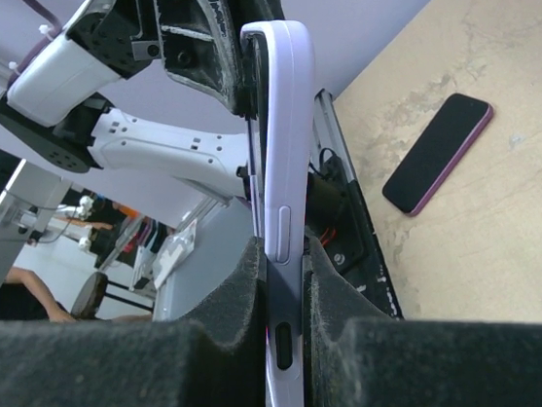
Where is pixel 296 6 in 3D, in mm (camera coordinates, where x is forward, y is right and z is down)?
(658, 40, -309)

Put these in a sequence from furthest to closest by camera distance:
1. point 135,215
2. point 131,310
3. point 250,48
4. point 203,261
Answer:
point 131,310
point 135,215
point 203,261
point 250,48

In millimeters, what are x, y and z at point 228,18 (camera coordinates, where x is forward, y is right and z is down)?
(169, -17, -74)

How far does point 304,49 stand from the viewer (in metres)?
0.10

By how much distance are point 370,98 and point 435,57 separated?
116mm

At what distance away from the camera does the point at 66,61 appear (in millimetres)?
379

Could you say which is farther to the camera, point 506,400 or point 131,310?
point 131,310

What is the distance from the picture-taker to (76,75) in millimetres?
394

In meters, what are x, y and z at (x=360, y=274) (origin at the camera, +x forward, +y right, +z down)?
(0.486, 0.104, 0.082)

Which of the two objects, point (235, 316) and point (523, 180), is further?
point (523, 180)

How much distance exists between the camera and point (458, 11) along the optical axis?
0.56m

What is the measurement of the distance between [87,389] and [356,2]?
28.32 inches

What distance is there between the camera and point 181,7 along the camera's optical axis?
0.663ft

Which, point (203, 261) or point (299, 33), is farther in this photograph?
point (203, 261)

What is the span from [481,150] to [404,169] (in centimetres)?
9.3

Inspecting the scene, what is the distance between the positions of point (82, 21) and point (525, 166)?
0.39m

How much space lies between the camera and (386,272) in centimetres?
46.0

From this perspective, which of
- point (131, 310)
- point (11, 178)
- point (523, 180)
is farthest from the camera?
point (131, 310)

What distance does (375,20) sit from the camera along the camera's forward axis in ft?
2.21

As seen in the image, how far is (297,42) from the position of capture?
10.5 centimetres

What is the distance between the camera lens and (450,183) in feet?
1.45

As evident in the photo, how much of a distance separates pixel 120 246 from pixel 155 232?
44.9 cm

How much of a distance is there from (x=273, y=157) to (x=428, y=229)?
0.37 meters
